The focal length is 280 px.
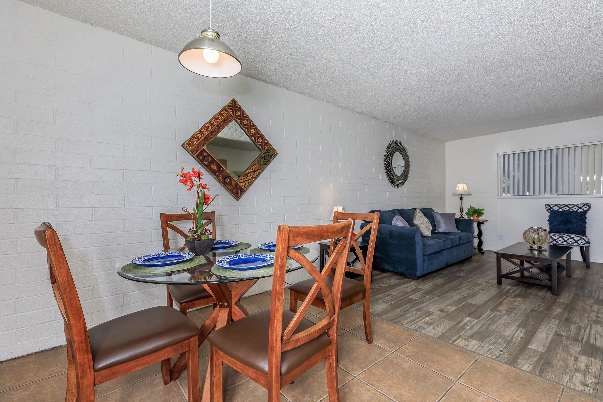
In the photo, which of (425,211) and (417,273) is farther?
(425,211)

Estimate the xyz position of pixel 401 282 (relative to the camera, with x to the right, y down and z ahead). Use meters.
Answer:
(1.29, 1.06, 3.60)

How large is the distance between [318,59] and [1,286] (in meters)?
3.12

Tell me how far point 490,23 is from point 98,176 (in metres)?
3.36

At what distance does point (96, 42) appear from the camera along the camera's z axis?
225 cm

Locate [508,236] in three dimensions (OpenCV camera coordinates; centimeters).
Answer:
(417, 72, 560)

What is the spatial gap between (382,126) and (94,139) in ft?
13.7

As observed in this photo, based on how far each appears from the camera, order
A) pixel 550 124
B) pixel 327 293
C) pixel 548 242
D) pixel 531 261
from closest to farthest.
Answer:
pixel 327 293 → pixel 531 261 → pixel 548 242 → pixel 550 124

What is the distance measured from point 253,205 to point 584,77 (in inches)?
158

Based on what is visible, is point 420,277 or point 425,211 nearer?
point 420,277

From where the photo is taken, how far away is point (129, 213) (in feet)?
7.79

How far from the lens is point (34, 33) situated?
201 centimetres

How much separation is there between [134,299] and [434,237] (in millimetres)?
4042

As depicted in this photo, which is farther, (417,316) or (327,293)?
(417,316)

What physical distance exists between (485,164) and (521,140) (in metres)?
0.73

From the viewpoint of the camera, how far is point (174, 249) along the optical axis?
241cm

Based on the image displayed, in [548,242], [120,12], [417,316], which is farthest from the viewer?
[548,242]

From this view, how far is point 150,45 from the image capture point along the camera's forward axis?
2.51m

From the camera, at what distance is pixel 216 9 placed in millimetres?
2051

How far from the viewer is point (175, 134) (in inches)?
104

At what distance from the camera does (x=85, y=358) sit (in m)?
1.08

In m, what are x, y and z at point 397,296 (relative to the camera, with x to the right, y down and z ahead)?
(1.06, 1.06, 3.09)

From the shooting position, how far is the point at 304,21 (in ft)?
7.15
